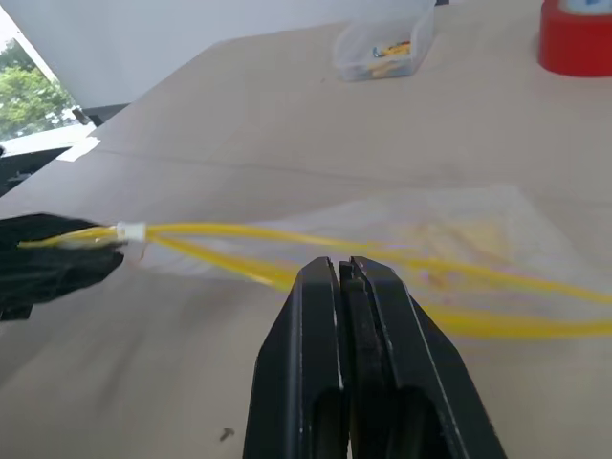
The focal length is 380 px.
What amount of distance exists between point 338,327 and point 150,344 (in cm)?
21.8

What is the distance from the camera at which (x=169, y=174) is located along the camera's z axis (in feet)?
1.421

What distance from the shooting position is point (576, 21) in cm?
31.0

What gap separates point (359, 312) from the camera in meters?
0.069

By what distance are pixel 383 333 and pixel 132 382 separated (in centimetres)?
22.0

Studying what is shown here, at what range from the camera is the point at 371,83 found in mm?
431

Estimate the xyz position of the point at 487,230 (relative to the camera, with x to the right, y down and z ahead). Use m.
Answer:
(0.115, 0.001, 0.232)

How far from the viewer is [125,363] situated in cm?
24.4

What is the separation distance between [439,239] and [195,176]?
0.892ft

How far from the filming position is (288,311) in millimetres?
71

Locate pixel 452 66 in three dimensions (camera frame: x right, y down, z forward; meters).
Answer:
(0.162, -0.174, 0.398)

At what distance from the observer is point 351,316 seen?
68mm

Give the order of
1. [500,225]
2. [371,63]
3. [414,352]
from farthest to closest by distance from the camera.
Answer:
[371,63] > [500,225] > [414,352]

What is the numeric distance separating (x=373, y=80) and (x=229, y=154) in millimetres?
186

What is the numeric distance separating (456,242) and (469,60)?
26.3 cm

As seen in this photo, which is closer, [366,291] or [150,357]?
[366,291]

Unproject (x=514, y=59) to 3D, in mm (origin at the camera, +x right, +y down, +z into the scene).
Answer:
(213, -170, 372)

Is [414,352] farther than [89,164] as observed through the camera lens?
No

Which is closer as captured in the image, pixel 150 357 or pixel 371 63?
pixel 150 357

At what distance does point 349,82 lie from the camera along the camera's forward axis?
1.482ft

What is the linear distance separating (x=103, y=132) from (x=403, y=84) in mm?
500

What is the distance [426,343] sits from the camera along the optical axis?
0.207 ft

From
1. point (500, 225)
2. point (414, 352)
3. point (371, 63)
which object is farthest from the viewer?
point (371, 63)
